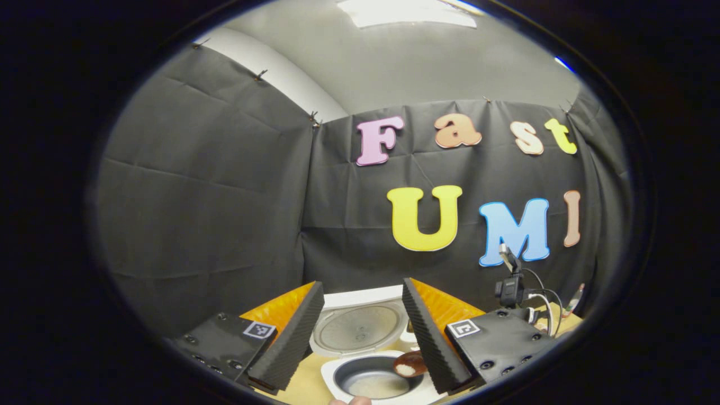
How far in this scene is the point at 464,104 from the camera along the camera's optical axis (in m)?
0.803

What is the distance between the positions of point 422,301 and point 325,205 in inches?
36.94

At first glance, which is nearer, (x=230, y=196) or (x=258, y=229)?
(x=230, y=196)

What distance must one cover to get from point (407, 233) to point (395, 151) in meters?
0.515

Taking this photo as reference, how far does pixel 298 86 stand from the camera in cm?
157.2

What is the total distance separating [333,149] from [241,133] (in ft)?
1.992

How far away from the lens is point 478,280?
2.023 feet

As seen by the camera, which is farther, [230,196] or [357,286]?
[357,286]

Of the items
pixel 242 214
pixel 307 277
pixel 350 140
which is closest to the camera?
pixel 242 214

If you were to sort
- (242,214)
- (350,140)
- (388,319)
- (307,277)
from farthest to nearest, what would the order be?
1. (350,140)
2. (307,277)
3. (242,214)
4. (388,319)

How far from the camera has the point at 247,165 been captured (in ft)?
2.295

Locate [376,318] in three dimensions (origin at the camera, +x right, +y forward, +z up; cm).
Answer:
(3.6, 32.7, -28.9)

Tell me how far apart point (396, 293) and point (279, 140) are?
39.43 inches

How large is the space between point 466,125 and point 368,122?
24.10 inches

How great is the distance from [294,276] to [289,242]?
219mm

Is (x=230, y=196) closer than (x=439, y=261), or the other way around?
(x=230, y=196)

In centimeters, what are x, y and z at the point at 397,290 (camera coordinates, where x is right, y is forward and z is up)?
(8.4, 35.5, -21.8)

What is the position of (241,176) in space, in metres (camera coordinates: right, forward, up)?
(-0.533, 0.666, 0.145)

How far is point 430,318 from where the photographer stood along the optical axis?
80 mm

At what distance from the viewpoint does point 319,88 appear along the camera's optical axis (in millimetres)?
1968

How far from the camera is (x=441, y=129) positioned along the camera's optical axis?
0.852 metres

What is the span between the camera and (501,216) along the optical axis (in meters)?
0.616

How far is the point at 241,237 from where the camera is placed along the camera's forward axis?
0.639 metres
